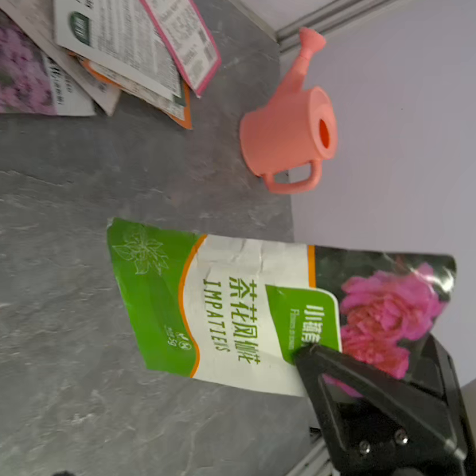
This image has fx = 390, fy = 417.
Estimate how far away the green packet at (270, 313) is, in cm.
19.6
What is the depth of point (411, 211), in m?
0.656
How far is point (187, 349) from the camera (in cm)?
22.3
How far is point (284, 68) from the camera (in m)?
0.725
